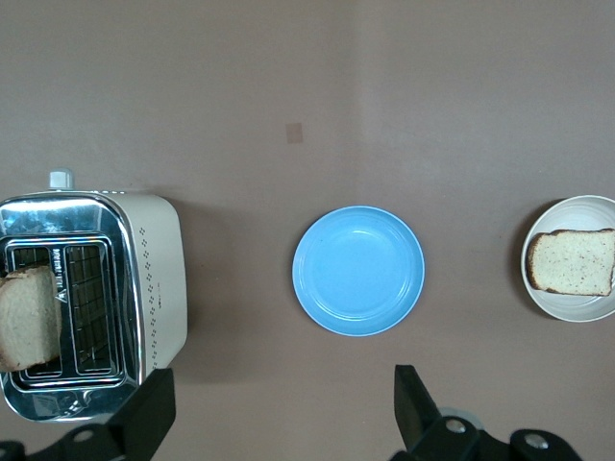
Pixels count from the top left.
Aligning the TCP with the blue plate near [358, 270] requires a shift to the right.
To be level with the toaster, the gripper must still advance 25 centimetres.
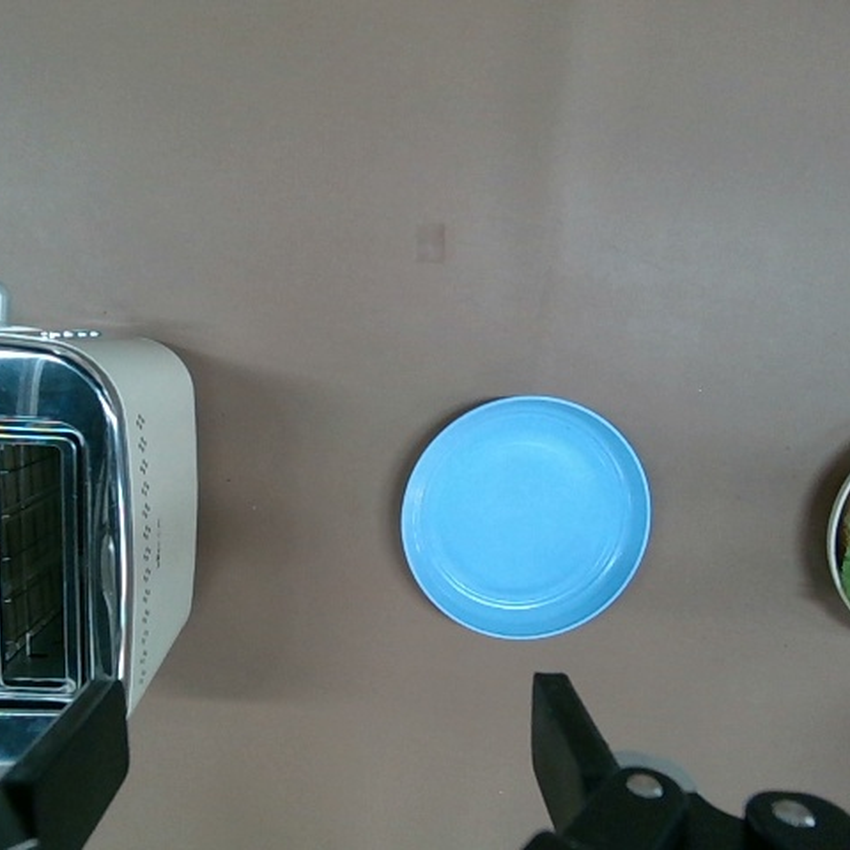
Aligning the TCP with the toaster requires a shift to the left.
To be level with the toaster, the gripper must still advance 25 centimetres.
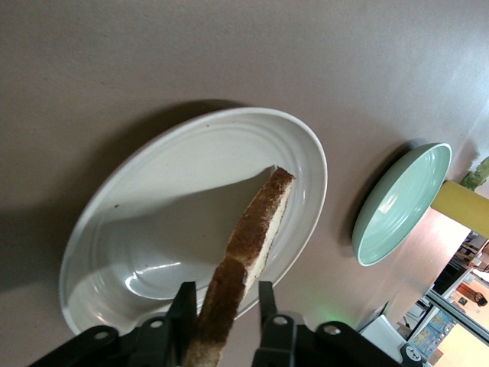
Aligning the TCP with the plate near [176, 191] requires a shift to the left.
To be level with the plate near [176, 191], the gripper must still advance 2 centimetres.
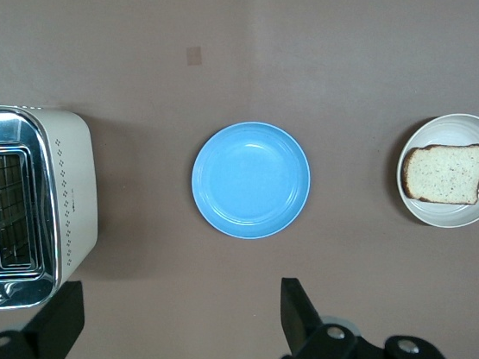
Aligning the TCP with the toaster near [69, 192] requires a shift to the left.
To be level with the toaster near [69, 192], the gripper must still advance 27 centimetres.
